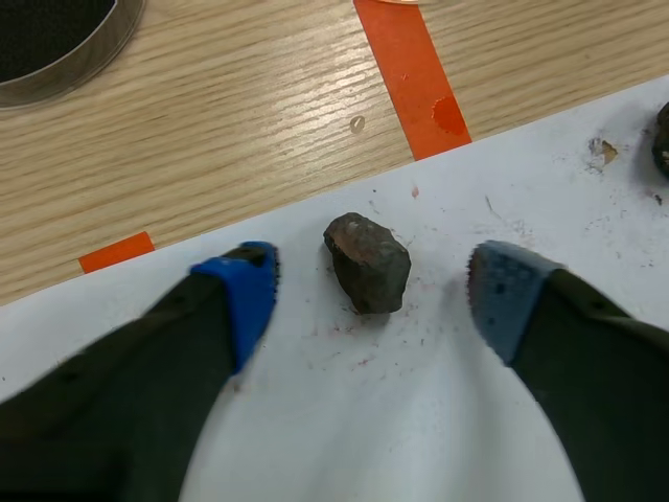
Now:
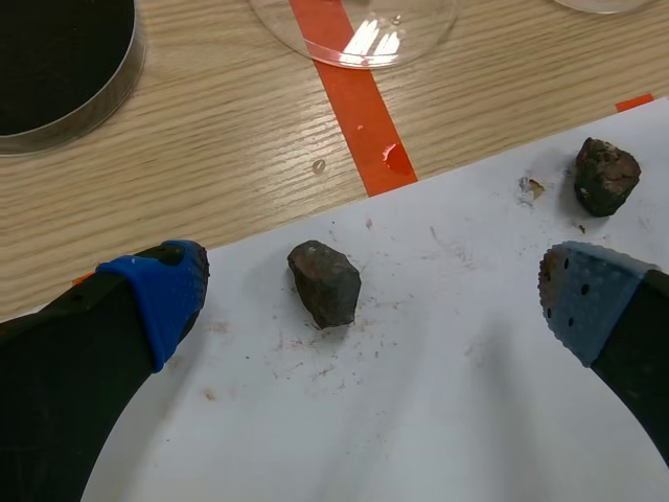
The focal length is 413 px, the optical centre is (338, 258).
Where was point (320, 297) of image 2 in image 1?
[365, 282]
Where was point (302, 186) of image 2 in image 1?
[338, 148]
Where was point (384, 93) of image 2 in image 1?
[433, 35]
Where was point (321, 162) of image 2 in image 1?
[359, 119]
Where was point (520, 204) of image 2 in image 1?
[588, 170]
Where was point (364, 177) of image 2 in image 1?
[410, 137]
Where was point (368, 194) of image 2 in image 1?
[414, 157]
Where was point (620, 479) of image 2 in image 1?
out of view
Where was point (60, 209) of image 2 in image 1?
[58, 175]
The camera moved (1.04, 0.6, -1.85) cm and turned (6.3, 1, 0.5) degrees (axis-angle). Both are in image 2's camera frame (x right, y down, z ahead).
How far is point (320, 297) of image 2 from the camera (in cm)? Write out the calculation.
In image 1: (365, 282)
Lens distortion: small
Corrected for the turn = (365, 282) rotated by (-6.3, -1, -0.5) degrees = (358, 328)
Parallax in x = 358 - 320 = 38 px
Pixels from centre = 358 - 338 = 20 px
Depth = (focal length · move right - pixels from centre · move ahead) / parallax = (413 · 1.04 - 20 · (-1.85)) / 38 = (429.52 - (-37)) / 38 = 466.52 / 38 = 12.3 cm
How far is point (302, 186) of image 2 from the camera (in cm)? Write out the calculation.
In image 1: (338, 148)
Lens distortion: small
Corrected for the turn = (338, 148) rotated by (-6.3, -1, -0.5) degrees = (330, 195)
Parallax in x = 330 - 302 = 28 px
Pixels from centre = 330 - 338 = -8 px
Depth = (focal length · move right - pixels from centre · move ahead) / parallax = (413 · 1.04 - (-8) · (-1.85)) / 28 = (429.52 - 14.8) / 28 = 414.72 / 28 = 14.8 cm
